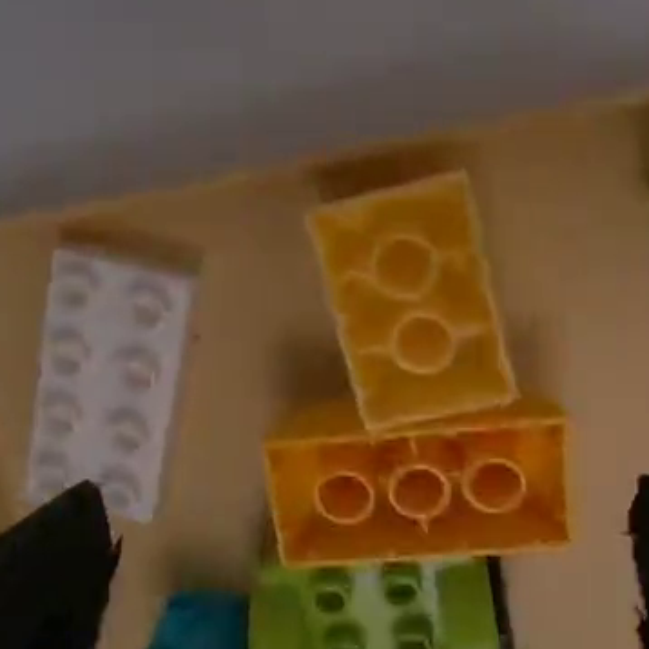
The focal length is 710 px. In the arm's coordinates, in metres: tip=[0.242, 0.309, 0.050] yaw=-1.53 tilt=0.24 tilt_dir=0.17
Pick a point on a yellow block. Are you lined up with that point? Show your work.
Yellow block: pixel (414, 307)
Spot straight below the gripper: (381, 376)
Offset right in the picture: about 0.007 m
Offset up in the picture: about 0.015 m
Picture right, in the arm's axes = (cos(yaw), sin(yaw)) = (cos(-1.53), sin(-1.53)) = (0.041, -0.999)
Picture up, in the arm's axes = (-sin(yaw), cos(yaw)) = (0.999, 0.041)
Move = offset right * picture right + offset up * picture up = 0.007 * (0.041, -0.999) + 0.015 * (0.999, 0.041) = (0.015, -0.006) m
Goal = tip + move = (0.242, 0.309) + (0.015, -0.006) = (0.257, 0.303) m
Length of the move = sqrt(0.015^2 + (-0.006)^2) = 0.016 m
Lined up (within 0.02 m)? 0.016 < 0.02, so yes
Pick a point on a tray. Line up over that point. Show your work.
Tray: pixel (600, 329)
Spot straight below the gripper: (381, 376)
Offset right in the picture: about 0.051 m
Offset up in the picture: about 0.002 m
Picture right, in the arm's axes = (cos(yaw), sin(yaw)) = (cos(-1.53), sin(-1.53)) = (0.041, -0.999)
Picture up, in the arm's axes = (-sin(yaw), cos(yaw)) = (0.999, 0.041)
Move = offset right * picture right + offset up * picture up = 0.051 * (0.041, -0.999) + 0.002 * (0.999, 0.041) = (0.004, -0.051) m
Goal = tip + move = (0.242, 0.309) + (0.004, -0.051) = (0.246, 0.258) m
Length of the move = sqrt(0.004^2 + (-0.051)^2) = 0.051 m
Lined up to begin with (within 0.02 m)? 0.051 >= 0.02, so no
